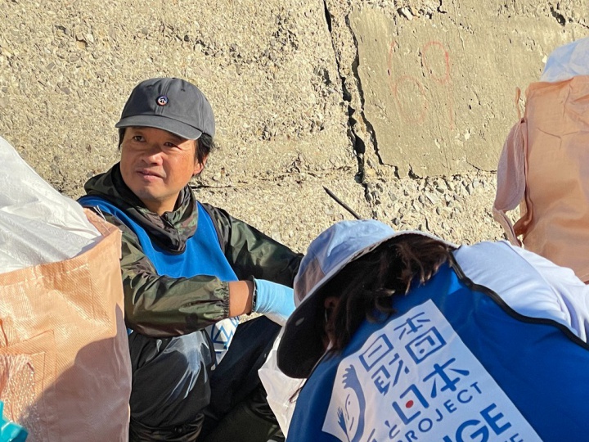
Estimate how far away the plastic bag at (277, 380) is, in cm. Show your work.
Opposite edges: (283, 327), (285, 438)
Actual size ≈ 29.6 cm
Apparent size = √((285 − 283)² + (438 − 327)²) = 111 px
Focal length ≈ 770 px
Distance = focal length × actual size ÷ apparent size = 770 × 29.6 ÷ 111 = 205.3 cm
